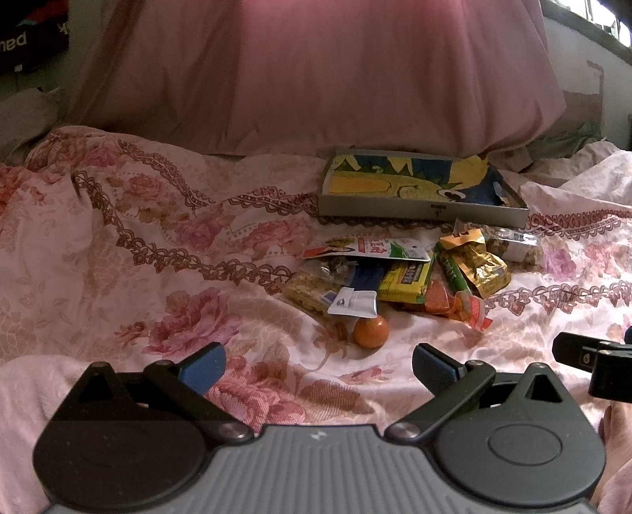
what depth is the point at (377, 479) at
[A] 2.8 inches
[B] 1.8 inches
B
closer to camera: the floral quilt located at (166, 245) or the point at (214, 372)?
[A] the floral quilt located at (166, 245)
[B] the point at (214, 372)
B
If I'm looking through this camera, how far away is the pink pillow located at (336, 75)?
[A] 3.4 inches
[B] 24.5 inches
[C] 12.7 inches
[D] 6.6 inches
B
